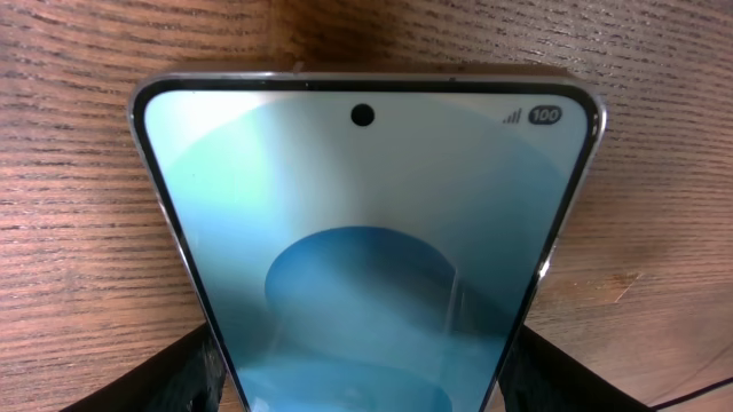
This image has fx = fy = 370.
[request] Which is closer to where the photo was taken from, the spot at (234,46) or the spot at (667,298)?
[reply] the spot at (234,46)
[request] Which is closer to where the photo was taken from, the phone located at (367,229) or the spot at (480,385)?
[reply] the phone located at (367,229)
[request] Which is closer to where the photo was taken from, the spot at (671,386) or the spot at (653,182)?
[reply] the spot at (653,182)
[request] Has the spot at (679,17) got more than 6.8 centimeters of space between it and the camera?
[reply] yes
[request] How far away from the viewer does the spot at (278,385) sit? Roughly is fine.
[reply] 9 centimeters
